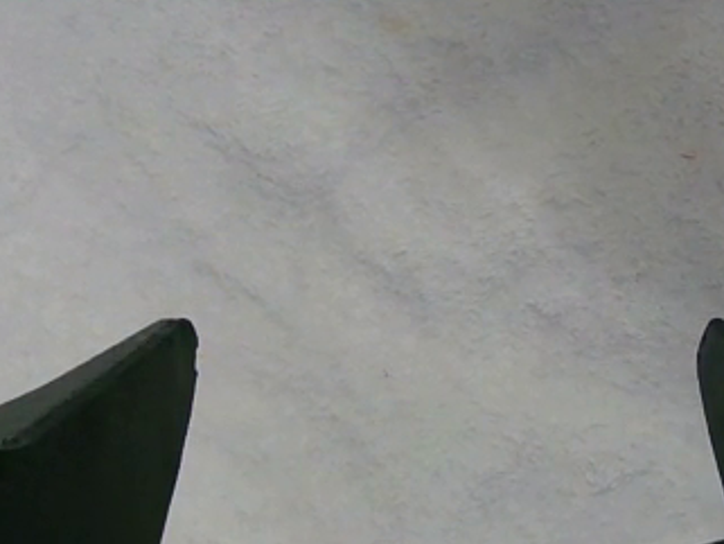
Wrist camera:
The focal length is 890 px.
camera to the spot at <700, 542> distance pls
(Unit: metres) Roughly 0.262 metres
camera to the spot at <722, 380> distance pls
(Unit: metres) Roughly 0.135 metres
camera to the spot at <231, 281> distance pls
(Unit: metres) Roughly 0.300 metres
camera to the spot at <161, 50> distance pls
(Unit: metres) Roughly 0.270 metres
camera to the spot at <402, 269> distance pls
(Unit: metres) Roughly 0.265 metres
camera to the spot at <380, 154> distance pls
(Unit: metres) Roughly 0.251 metres
